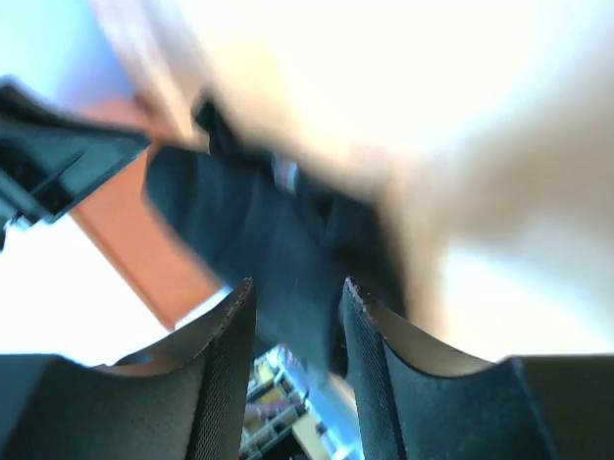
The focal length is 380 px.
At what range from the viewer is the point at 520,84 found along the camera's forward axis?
0.287 ft

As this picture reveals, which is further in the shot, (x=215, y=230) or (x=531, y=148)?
(x=215, y=230)

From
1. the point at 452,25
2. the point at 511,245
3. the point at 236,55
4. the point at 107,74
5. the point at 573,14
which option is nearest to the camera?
the point at 573,14

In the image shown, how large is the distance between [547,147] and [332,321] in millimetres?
124

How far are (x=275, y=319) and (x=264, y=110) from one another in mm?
121

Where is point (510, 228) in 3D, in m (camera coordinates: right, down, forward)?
(0.061, -0.001, 0.113)

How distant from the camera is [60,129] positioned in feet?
0.84

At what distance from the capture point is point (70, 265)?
2.091 ft

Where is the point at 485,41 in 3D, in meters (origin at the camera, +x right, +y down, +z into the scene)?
(0.042, -0.044, 0.089)

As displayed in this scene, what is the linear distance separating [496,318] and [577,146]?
0.260 feet

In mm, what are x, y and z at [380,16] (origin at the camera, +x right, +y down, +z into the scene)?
(22, -63, 111)

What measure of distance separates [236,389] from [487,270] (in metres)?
0.09

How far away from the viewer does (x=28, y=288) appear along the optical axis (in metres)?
0.62

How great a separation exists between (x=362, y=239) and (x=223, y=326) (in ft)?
0.35

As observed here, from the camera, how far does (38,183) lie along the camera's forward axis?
26.1cm

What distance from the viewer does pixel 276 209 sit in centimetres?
22.1

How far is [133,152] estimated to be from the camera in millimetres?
268

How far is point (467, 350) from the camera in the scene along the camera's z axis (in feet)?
0.57

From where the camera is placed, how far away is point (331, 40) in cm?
13.6

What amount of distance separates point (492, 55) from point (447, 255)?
0.259 feet

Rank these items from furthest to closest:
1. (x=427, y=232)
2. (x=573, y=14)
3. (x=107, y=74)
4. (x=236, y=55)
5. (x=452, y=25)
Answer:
(x=107, y=74) → (x=236, y=55) → (x=427, y=232) → (x=452, y=25) → (x=573, y=14)

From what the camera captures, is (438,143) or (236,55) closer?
(438,143)

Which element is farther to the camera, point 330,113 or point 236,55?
point 236,55
